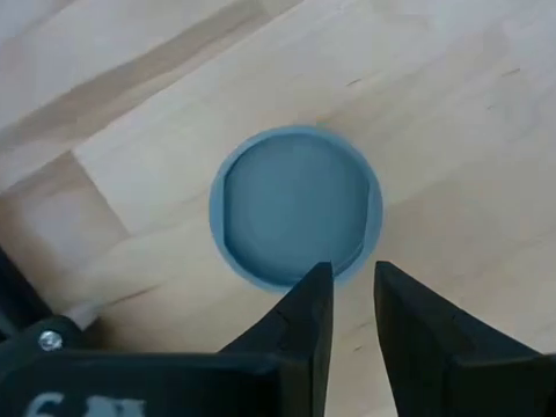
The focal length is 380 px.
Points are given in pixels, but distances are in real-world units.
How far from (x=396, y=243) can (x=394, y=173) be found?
1.33 inches

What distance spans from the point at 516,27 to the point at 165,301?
20.3 cm

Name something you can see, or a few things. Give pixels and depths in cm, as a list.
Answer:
- grey-topped can (295, 209): 14.8 cm

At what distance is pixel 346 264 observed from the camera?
0.485 feet

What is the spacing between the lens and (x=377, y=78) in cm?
15.9

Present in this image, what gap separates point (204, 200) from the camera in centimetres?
17.9

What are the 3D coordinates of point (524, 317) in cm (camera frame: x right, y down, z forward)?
(12.4, 5.5, 17.5)

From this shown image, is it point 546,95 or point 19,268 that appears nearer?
point 546,95

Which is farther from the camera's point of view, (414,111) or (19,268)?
(19,268)

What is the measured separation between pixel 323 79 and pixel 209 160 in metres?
0.063

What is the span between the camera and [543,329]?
6.91 inches

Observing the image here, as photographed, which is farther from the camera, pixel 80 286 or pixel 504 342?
pixel 80 286

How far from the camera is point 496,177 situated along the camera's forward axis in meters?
0.162

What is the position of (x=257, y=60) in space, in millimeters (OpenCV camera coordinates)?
(-8, -63, 163)

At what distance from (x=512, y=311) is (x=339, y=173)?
0.118 m

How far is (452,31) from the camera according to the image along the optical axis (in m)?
0.151

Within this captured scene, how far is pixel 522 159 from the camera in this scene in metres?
0.159

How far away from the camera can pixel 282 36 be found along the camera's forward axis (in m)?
0.159
